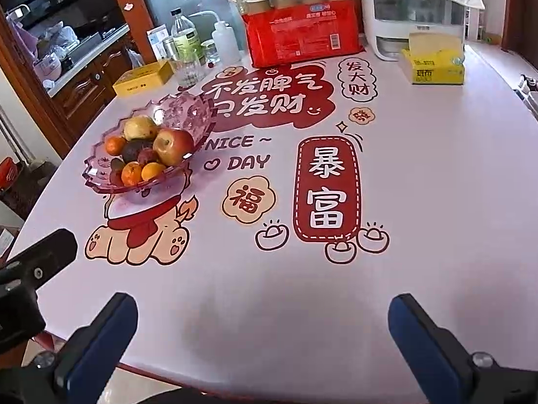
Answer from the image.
> In this gripper camera view, is the apple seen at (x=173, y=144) too wide to fit between fingers that open to 0.1 m? Write 1 for yes and 0 for no.
0
> Depth relative to the camera, the apple vs the bottle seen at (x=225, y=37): closer or farther?
closer
> Does the apple need to be pushed right or left to be horizontally centred in the photo?
right
